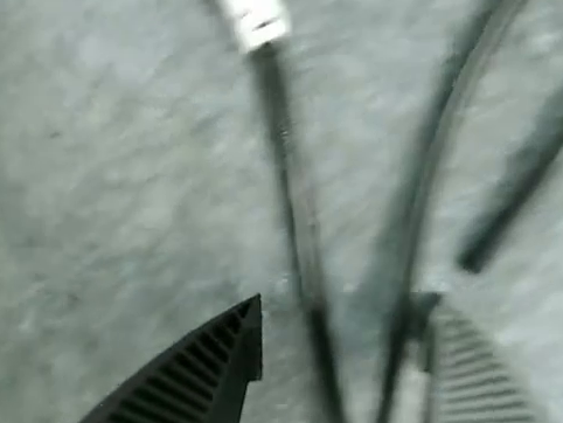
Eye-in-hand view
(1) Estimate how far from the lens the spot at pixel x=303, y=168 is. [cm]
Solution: Roughly 10.8 centimetres.
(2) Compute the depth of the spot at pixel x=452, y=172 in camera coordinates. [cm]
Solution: The spot at pixel x=452, y=172 sits about 10.3 centimetres away.
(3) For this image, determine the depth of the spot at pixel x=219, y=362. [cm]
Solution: 10.2 centimetres or so.
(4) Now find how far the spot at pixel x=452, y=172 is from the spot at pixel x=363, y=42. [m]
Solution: They're about 0.030 metres apart.
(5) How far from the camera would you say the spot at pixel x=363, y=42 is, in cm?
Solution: The depth is 10.4 centimetres.
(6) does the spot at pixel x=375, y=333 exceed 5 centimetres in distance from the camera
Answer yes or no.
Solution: Yes.
